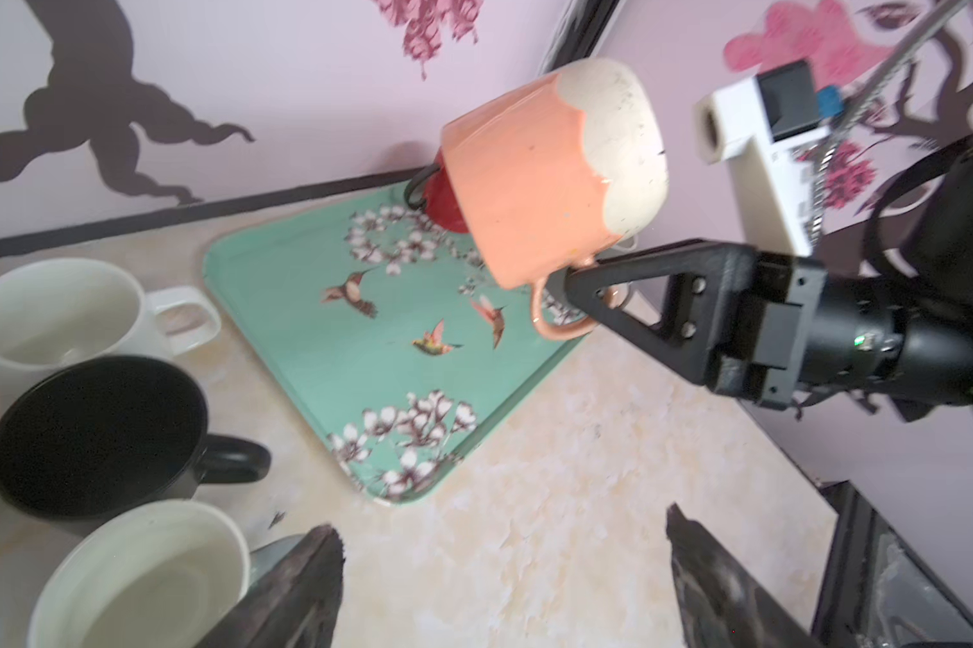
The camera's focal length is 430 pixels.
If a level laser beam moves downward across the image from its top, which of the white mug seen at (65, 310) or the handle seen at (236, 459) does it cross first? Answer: the white mug
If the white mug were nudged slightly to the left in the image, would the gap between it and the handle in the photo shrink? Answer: no
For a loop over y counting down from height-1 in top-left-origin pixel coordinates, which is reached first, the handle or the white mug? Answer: the handle
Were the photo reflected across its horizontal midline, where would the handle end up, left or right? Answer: left
